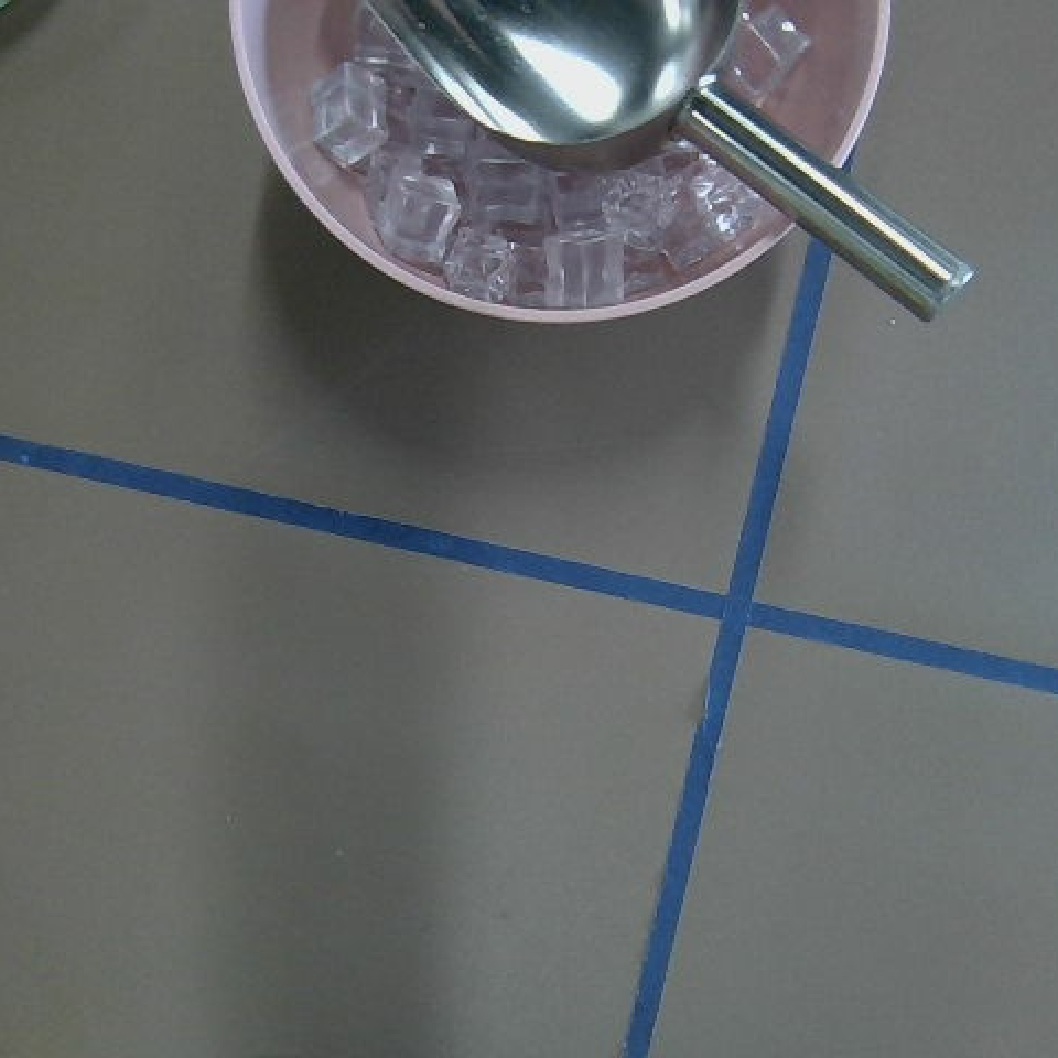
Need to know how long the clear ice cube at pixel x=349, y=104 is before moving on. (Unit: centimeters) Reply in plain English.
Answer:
Estimated 3.5cm.
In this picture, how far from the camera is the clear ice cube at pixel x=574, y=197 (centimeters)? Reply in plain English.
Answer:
Roughly 35.0cm.
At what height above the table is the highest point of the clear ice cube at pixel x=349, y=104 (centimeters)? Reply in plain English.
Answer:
It reaches 6.2cm.
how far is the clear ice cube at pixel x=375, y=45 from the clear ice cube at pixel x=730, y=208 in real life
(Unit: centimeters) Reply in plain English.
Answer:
My estimate is 13.5cm.
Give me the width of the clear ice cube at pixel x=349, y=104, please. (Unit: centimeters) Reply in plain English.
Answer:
That'd be about 2.4cm.
